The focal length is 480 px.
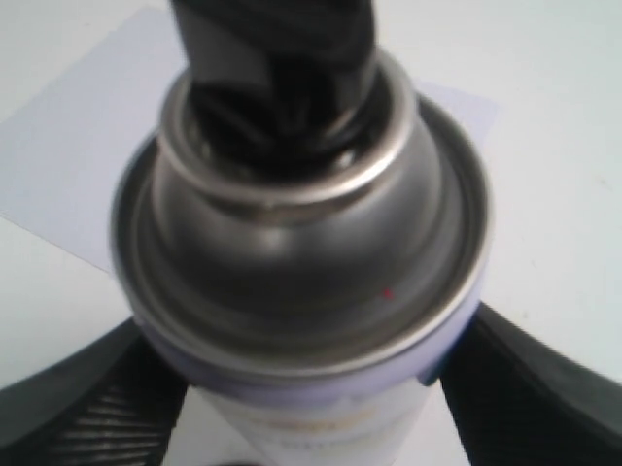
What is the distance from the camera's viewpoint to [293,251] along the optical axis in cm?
7.3

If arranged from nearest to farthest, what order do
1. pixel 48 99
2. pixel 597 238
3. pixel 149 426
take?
pixel 149 426 < pixel 597 238 < pixel 48 99

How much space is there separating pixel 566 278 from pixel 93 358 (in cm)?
23.0

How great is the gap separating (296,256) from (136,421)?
0.167ft

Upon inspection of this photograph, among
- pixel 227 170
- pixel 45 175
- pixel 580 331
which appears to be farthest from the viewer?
pixel 45 175

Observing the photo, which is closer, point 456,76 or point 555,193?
point 555,193

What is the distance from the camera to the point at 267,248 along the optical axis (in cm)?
7.3

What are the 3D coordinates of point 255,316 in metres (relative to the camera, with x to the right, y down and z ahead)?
(-0.009, 0.016, 0.077)

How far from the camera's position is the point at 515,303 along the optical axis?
0.786ft

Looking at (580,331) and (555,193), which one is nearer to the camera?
(580,331)

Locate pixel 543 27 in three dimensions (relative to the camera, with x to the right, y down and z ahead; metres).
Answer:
(0.172, -0.137, 0.356)

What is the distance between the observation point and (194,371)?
0.258 feet

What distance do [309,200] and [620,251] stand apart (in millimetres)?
242

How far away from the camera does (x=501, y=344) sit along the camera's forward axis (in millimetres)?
92

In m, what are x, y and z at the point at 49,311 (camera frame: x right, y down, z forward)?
(-0.141, 0.052, 0.260)

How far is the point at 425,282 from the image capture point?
0.081m

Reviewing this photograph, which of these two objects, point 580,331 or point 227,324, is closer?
point 227,324

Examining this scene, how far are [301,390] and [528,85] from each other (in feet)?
1.017

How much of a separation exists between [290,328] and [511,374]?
4.3 centimetres

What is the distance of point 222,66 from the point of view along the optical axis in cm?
6.2

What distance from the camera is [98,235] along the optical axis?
28.5 centimetres

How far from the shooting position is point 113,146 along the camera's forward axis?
0.326 meters

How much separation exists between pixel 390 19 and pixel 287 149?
0.349m
